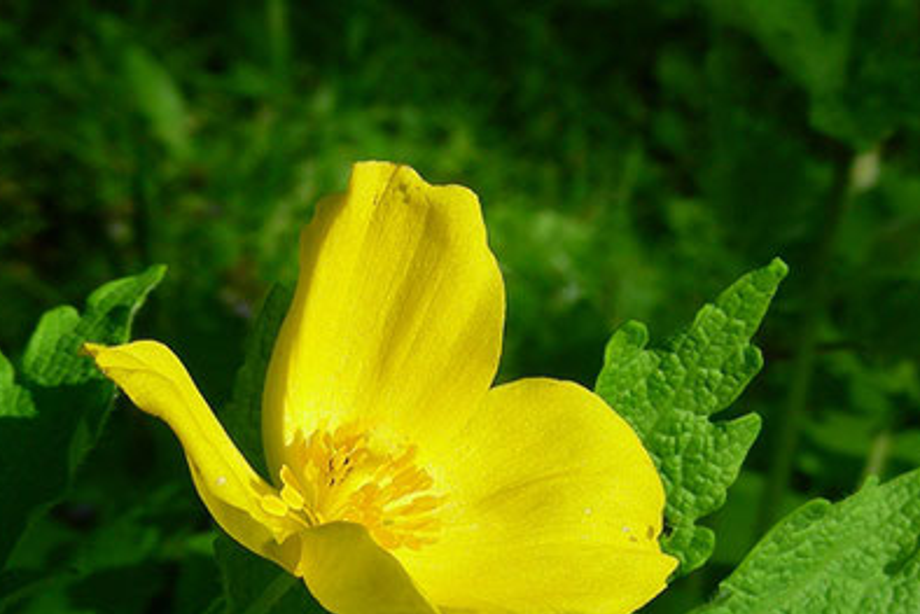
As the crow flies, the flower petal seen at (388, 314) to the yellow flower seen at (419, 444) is 1.2 cm.
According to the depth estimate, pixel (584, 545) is 18.6 cm from the camera.
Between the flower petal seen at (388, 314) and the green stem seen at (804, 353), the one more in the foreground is the flower petal.
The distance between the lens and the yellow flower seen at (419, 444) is 20.0 cm.
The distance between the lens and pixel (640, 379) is 18.9 cm.
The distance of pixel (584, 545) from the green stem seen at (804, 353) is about 10.5 cm.
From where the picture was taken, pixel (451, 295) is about 19.6 cm away.
